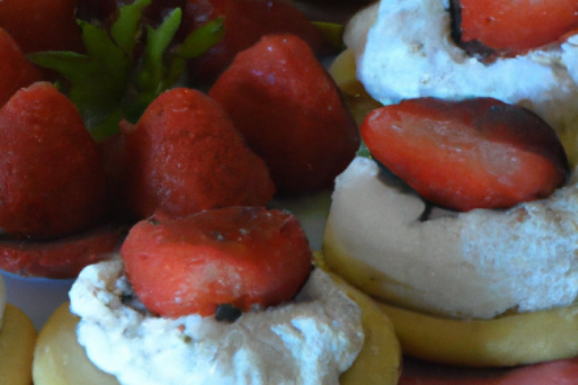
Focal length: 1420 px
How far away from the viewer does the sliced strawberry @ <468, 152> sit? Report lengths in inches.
It's 9.1 in away.
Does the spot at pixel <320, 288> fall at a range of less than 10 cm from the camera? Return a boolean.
false
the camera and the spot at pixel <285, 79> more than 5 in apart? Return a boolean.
true
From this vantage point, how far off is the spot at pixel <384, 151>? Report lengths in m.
It's roughly 0.238 m from the lens.
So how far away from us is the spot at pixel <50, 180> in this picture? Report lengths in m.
Close to 0.240 m.
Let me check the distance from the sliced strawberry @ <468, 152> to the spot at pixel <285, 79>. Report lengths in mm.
About 39 mm.
